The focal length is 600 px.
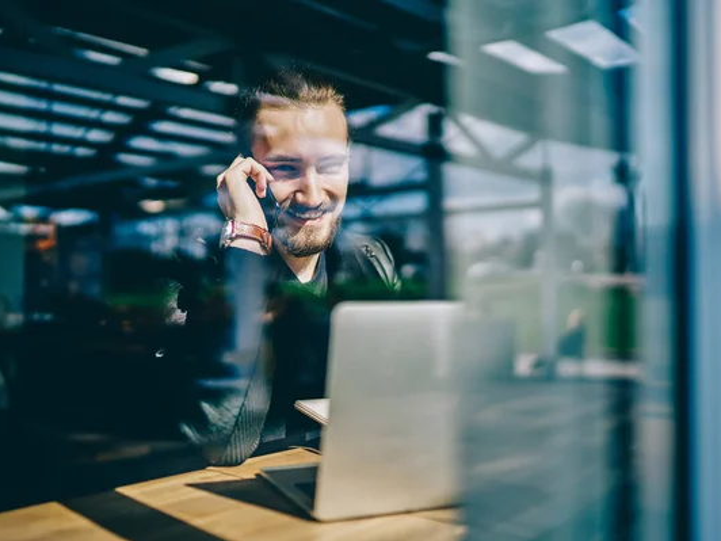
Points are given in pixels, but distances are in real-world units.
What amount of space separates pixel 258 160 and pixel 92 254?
1618 mm

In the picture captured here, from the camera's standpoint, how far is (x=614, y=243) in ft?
2.44

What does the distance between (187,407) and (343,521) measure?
54.1 inches

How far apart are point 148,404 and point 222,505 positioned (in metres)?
1.88

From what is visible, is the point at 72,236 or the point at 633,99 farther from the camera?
the point at 72,236

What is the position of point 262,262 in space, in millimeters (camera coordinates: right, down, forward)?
(-364, -30, 2236)

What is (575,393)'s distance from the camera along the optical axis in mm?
738

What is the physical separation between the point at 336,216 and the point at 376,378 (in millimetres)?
922

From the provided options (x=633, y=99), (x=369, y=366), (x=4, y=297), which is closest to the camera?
(x=633, y=99)

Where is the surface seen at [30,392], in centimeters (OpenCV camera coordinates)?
(-256, 95, 468)

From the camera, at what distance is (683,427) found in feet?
2.25

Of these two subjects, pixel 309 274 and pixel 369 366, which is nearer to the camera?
pixel 369 366

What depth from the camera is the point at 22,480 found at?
2.79 metres

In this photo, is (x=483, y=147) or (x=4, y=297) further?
(x=4, y=297)

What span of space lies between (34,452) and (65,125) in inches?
76.0

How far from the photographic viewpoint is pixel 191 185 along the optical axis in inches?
105

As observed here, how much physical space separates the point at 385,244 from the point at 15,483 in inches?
81.2

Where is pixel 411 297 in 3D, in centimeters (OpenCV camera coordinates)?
(15, 8, 173)

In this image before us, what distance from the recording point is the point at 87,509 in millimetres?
1784

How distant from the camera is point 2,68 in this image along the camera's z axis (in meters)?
3.07

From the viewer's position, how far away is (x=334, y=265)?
222cm

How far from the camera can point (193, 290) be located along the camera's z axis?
234cm

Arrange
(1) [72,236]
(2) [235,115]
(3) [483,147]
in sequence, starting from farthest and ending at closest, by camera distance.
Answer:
(1) [72,236]
(2) [235,115]
(3) [483,147]
